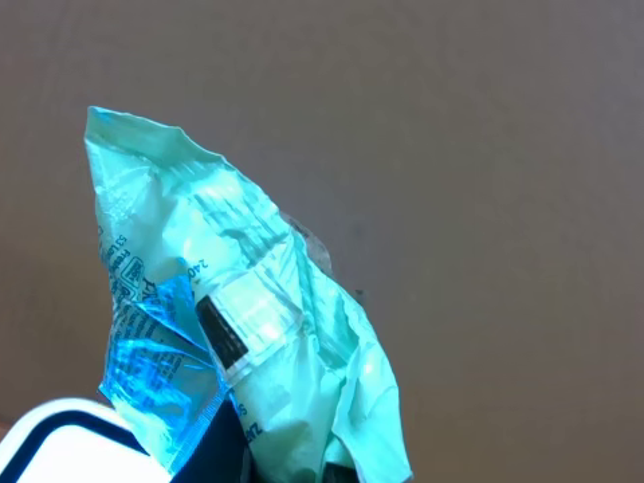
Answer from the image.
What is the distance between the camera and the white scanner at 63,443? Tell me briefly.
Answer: Looks like 16.5 centimetres.
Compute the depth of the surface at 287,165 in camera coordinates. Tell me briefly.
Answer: 19.6 centimetres from the camera.
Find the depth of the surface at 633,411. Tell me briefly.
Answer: The surface at 633,411 sits about 23.4 centimetres away.
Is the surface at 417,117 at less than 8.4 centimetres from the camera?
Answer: no
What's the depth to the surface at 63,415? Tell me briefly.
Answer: The depth is 17.5 centimetres.
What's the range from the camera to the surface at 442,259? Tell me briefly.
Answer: That's 20.9 centimetres.
